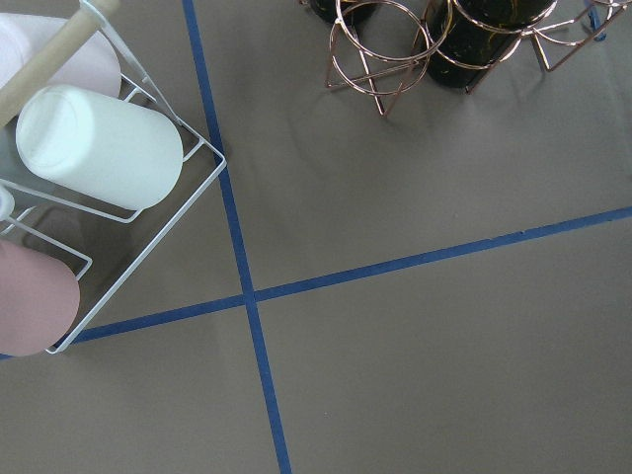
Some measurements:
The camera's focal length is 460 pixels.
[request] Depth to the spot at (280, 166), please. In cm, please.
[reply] 43.3 centimeters
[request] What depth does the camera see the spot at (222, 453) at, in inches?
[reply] 15.9 inches
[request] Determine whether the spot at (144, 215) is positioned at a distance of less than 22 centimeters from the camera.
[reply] no
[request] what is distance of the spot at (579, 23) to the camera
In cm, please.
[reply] 46.4 centimeters
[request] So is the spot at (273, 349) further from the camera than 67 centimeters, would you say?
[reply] no
